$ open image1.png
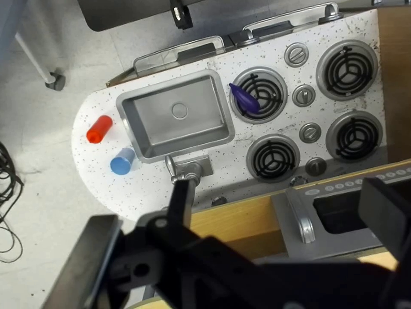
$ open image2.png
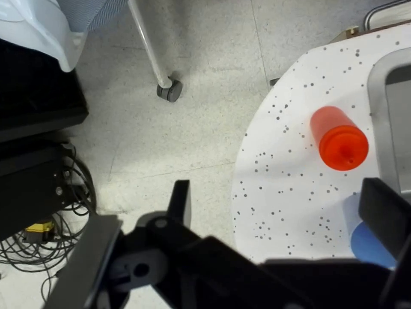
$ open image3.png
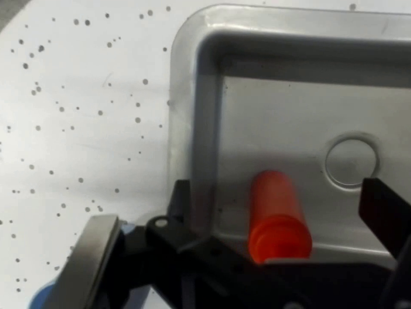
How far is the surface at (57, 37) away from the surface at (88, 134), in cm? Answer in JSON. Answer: {"result_cm": 5.8}
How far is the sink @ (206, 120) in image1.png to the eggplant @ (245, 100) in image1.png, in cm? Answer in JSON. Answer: {"result_cm": 13.5}
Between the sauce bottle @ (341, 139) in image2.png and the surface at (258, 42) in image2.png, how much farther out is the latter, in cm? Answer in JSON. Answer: {"result_cm": 61.9}
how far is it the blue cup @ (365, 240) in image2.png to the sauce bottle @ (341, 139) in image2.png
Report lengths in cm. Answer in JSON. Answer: {"result_cm": 9.0}
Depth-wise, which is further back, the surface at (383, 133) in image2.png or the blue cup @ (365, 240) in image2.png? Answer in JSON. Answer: {"result": "surface at (383, 133) in image2.png"}
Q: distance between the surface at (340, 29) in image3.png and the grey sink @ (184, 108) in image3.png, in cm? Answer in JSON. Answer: {"result_cm": 9.4}
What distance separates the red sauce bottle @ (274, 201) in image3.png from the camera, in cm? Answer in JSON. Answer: {"result_cm": 17.1}
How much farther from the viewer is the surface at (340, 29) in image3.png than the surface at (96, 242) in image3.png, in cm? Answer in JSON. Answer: {"result_cm": 6.0}
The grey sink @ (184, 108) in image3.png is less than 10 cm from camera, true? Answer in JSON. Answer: {"result": false}
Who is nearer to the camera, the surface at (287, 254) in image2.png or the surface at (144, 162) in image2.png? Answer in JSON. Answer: {"result": "surface at (287, 254) in image2.png"}
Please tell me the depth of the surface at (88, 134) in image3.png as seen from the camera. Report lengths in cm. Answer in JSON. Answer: {"result_cm": 19.8}
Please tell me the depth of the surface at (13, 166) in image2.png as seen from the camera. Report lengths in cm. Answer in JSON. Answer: {"result_cm": 86.0}
